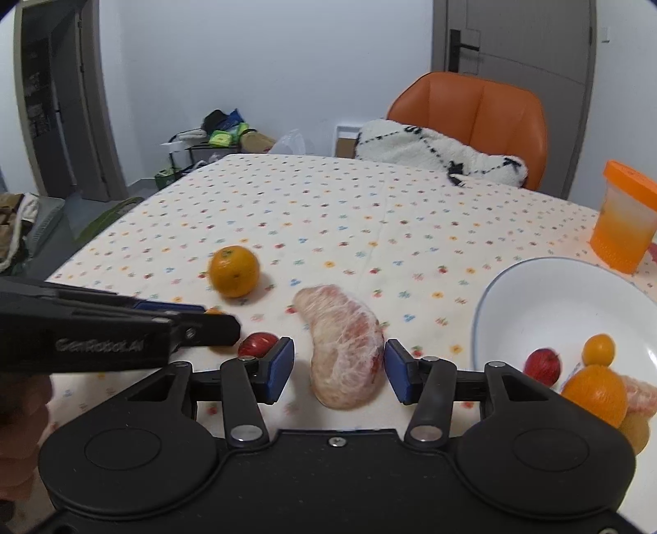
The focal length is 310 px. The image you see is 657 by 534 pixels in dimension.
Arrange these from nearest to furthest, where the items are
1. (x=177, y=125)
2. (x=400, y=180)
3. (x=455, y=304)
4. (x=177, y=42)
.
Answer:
(x=455, y=304) < (x=400, y=180) < (x=177, y=42) < (x=177, y=125)

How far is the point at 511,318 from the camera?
6.69 inches

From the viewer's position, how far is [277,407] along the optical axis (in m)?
0.152

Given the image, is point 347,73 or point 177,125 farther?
point 177,125

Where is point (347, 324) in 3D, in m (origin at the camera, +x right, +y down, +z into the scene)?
(0.005, 0.025, 0.146)

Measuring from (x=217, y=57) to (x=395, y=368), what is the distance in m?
2.063

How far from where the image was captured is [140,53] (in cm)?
149.5

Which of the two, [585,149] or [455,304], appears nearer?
[455,304]

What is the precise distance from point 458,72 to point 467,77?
0.647m

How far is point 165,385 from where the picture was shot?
0.251 ft

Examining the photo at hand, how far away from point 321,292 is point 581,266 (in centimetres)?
19.9

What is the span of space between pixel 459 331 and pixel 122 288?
0.275 m

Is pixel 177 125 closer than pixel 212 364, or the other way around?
pixel 212 364

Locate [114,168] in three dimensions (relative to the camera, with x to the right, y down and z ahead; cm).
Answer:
(-189.0, -88.0, 198.7)

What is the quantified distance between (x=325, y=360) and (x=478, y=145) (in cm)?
83.0

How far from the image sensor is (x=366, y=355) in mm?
136

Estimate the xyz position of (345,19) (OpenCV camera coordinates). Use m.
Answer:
(0.040, -1.299, 1.181)

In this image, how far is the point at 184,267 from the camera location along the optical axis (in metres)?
0.249

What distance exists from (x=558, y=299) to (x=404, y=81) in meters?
1.522

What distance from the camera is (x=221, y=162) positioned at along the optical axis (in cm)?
47.2

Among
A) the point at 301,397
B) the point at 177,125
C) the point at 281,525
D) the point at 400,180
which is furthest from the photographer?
the point at 177,125

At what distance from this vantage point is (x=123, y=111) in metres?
1.823

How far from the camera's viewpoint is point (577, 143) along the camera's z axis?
3.739 ft
